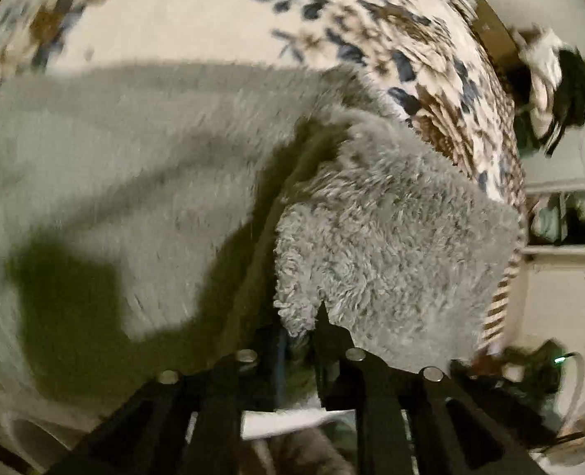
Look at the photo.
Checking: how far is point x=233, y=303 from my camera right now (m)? The depth of point x=233, y=303 is 0.133 metres.
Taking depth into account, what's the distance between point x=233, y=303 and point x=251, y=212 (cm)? As the crow flies, point x=233, y=303 to point x=251, y=212 is 5.2 centimetres.
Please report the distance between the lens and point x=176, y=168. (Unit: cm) The estimated depth of point x=176, y=168 from the camera is 12.3 centimetres.
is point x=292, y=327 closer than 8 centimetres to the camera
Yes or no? no
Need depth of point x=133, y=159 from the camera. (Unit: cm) From where the picture was taken, point x=133, y=159 is about 11.2 centimetres away.
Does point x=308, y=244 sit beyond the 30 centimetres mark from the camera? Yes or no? no
